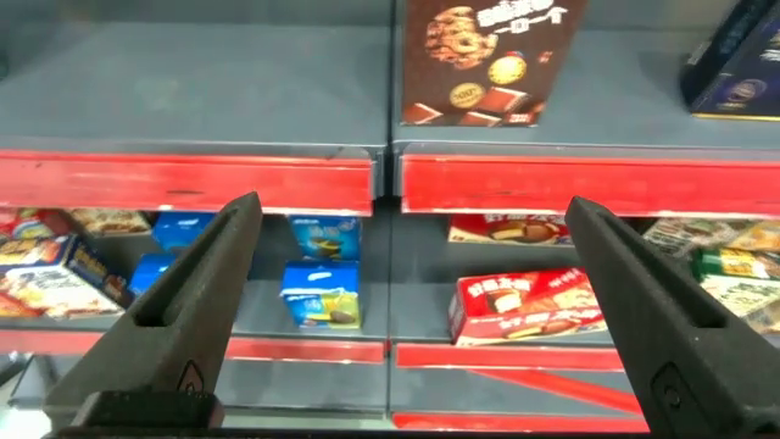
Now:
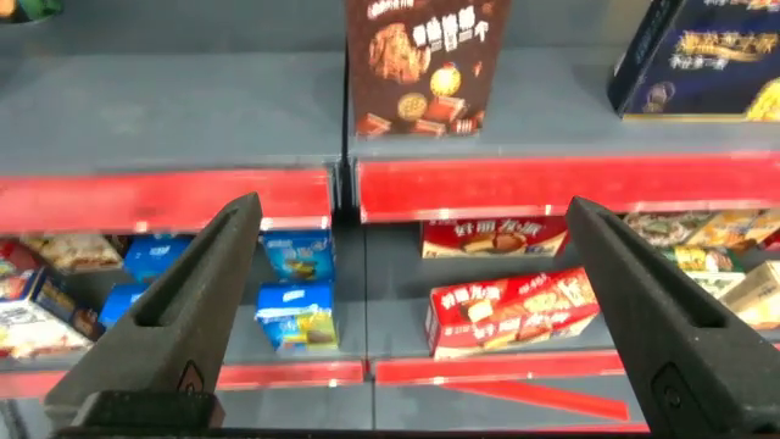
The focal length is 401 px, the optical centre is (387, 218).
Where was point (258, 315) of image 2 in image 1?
[284, 292]
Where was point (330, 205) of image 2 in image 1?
[371, 193]
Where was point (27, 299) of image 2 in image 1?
[61, 264]
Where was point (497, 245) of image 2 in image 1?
[527, 234]
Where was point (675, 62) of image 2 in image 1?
[769, 59]
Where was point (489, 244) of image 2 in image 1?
[518, 232]
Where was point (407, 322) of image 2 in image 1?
[429, 306]
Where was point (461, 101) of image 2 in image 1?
[521, 94]
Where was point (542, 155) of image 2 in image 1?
[604, 155]
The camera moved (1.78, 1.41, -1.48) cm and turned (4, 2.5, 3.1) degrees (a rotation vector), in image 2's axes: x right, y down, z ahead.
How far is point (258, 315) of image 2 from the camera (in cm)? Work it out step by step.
In image 1: (284, 292)
Lens distortion: small
With the camera's turn undone = (284, 292) rotated by (-4, -2.5, -3.1) degrees = (268, 329)
Disparity in y = 329 - 315 = 14 px
Pixels from centre = 329 - 218 = 111 px
Depth = (focal length * move down - pixels from centre * move ahead) / disparity = (401 * 1.41 - 111 * (-1.48)) / 14 = (565.41 - (-164.28)) / 14 = 729.69 / 14 = 52.1 cm
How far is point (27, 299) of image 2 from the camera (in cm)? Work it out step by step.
In image 1: (61, 264)
Lens distortion: small
With the camera's turn undone = (61, 264) rotated by (-4, -2.5, -3.1) degrees = (30, 314)
Disparity in y = 314 - 299 = 15 px
Pixels from centre = 314 - 218 = 96 px
Depth = (focal length * move down - pixels from centre * move ahead) / disparity = (401 * 1.41 - 96 * (-1.48)) / 15 = (565.41 - (-142.08)) / 15 = 707.49 / 15 = 47.2 cm
